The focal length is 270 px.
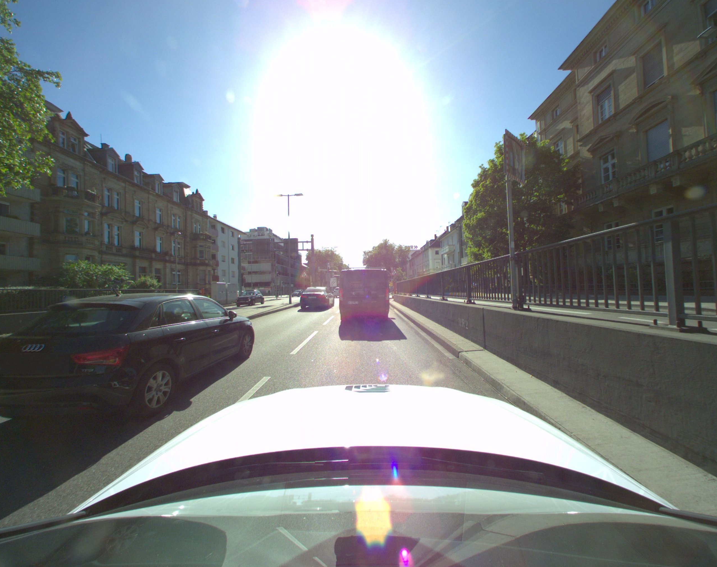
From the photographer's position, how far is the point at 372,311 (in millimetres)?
10627

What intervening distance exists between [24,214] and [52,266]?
14.4 feet

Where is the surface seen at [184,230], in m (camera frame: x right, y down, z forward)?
(-26.42, -8.00, 41.72)

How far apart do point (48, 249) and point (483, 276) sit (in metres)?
34.4

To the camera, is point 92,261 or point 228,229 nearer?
point 92,261

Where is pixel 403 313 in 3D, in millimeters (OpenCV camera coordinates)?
(2263, 1471, 13519)

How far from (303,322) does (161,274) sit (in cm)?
3546

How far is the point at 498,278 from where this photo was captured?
5473mm

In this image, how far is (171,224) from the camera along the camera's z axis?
40.0 metres

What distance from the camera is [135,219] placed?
109ft

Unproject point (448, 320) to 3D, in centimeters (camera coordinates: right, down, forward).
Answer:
(261, 106, 778)

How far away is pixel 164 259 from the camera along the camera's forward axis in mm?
37119

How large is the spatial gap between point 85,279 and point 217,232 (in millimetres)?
28241

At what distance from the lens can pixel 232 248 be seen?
187 ft

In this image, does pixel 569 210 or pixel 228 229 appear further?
pixel 228 229

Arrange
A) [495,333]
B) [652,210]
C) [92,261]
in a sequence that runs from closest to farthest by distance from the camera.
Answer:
1. [495,333]
2. [652,210]
3. [92,261]

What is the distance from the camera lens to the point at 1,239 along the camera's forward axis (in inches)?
826

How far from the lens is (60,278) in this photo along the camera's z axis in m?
23.8

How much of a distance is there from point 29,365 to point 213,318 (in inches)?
92.9

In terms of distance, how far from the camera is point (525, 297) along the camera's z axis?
4640 mm

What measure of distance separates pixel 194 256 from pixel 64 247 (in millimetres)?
19014

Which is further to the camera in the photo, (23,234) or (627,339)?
(23,234)

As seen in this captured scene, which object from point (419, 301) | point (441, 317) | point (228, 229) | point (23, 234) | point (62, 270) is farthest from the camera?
point (228, 229)
